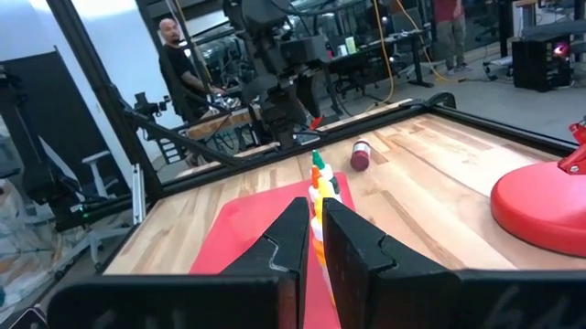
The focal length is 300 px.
Question: how far behind the spot at (x=20, y=174), depth-wise, is the spot at (x=87, y=143)?
Answer: The spot at (x=87, y=143) is 2.24 m farther back.

Question: how far behind the spot at (x=284, y=99), depth-wise, is the spot at (x=530, y=18)?
Answer: The spot at (x=530, y=18) is 3.02 m farther back.

Question: how far behind the spot at (x=532, y=117), depth-wise, is the spot at (x=368, y=30)?
Answer: The spot at (x=368, y=30) is 1.89 m farther back.

